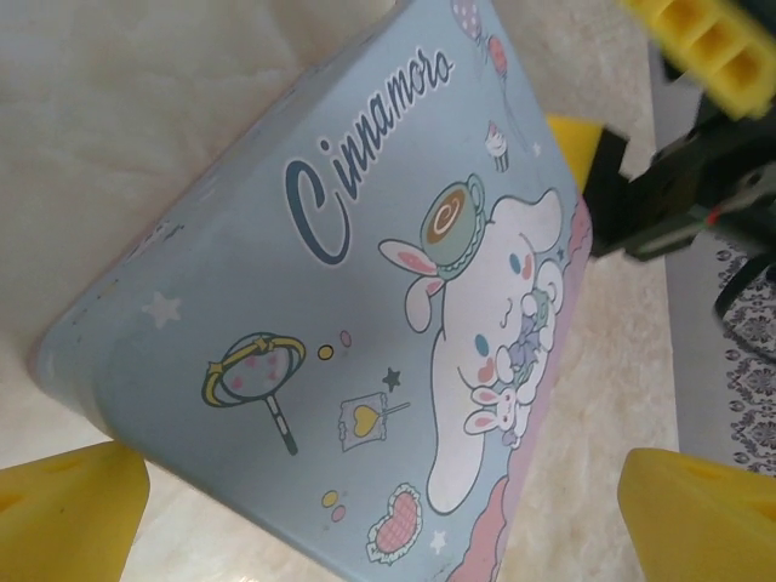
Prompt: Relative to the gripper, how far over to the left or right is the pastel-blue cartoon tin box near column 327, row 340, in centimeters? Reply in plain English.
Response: To line the gripper up with the pastel-blue cartoon tin box near column 327, row 340, it needs to move 1.2 centimeters to the left.

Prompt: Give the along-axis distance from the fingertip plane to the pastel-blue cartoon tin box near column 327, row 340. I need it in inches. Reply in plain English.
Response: The forward distance from the fingertips along the tool axis to the pastel-blue cartoon tin box near column 327, row 340 is 0.7 inches.

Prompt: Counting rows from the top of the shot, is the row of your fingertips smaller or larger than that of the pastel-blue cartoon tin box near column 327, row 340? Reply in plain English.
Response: The row number is larger for the fingertips.

